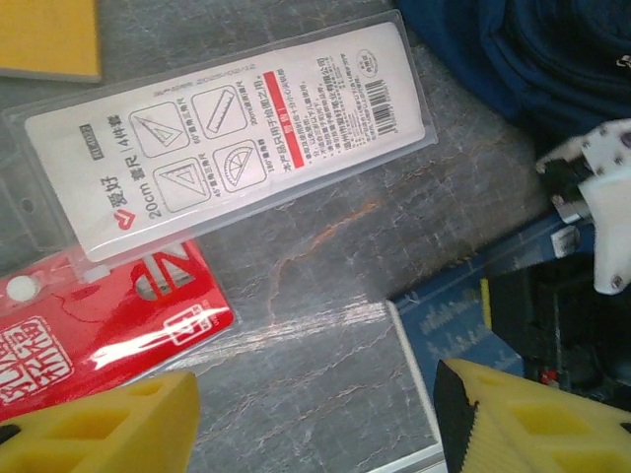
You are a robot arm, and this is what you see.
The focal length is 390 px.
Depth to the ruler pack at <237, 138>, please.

Approximately 21.3cm.

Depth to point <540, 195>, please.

Approximately 30.1cm.

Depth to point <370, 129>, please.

Approximately 23.8cm.

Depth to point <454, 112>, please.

Approximately 26.6cm.

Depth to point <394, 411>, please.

Approximately 28.0cm.

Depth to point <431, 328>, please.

Approximately 27.3cm.

